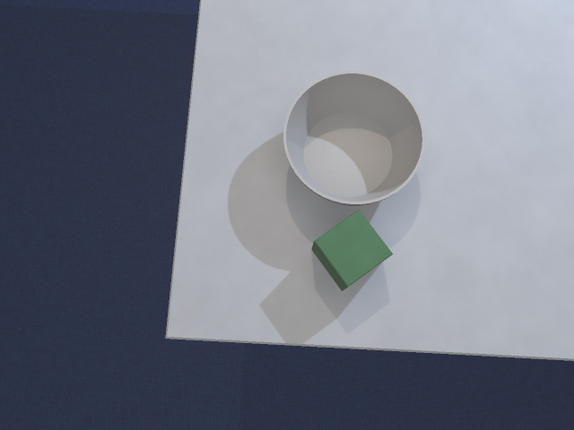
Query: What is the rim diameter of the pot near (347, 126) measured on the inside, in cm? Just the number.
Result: 13.1
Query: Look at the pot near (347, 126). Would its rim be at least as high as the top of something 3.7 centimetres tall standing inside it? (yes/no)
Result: Yes.
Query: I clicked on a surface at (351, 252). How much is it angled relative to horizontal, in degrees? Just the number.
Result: 0
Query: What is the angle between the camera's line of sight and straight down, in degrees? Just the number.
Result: 13
